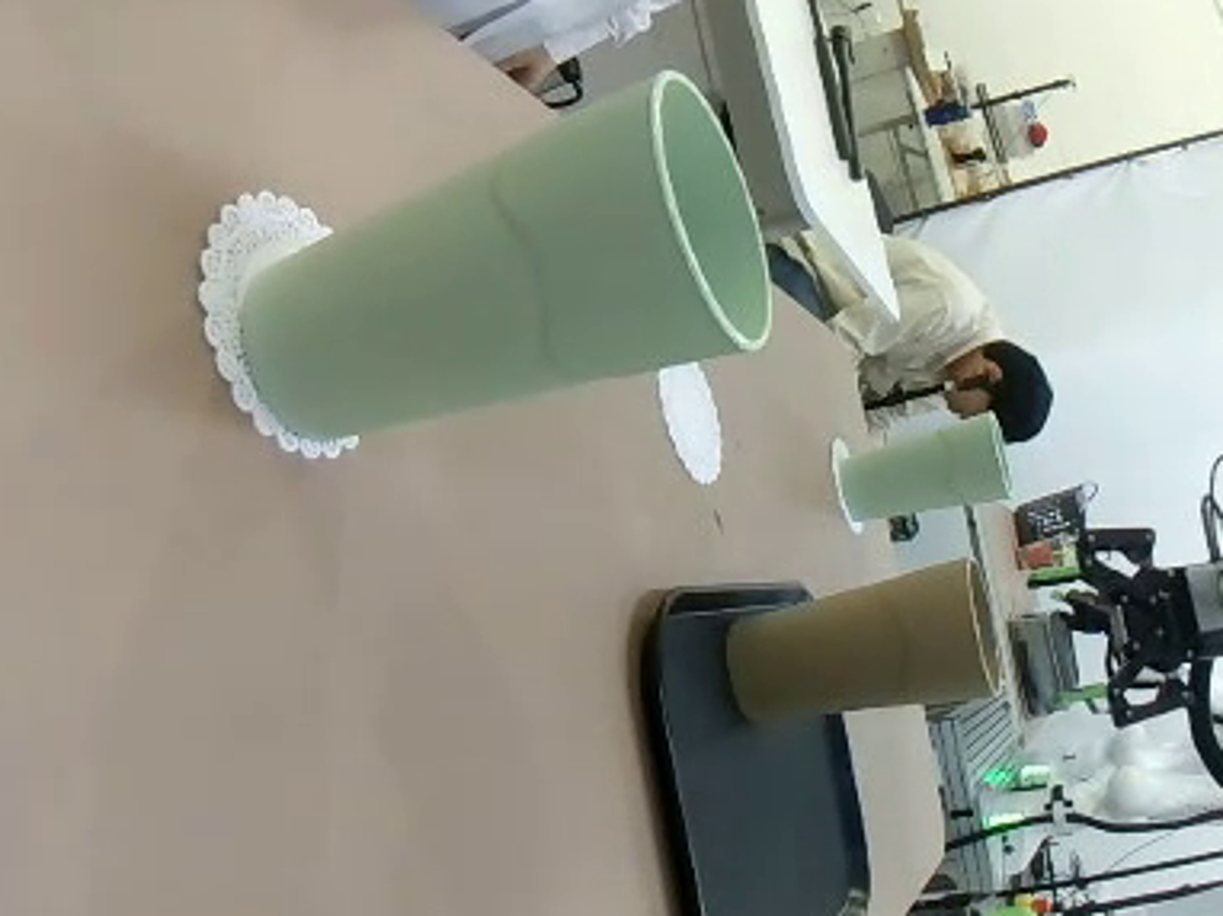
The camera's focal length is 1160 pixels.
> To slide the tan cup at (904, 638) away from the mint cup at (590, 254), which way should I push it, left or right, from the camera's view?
right
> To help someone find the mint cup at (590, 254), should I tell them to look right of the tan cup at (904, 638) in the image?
no
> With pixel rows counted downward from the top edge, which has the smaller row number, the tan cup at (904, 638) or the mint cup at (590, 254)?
the mint cup
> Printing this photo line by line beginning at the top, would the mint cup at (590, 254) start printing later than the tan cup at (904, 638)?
no
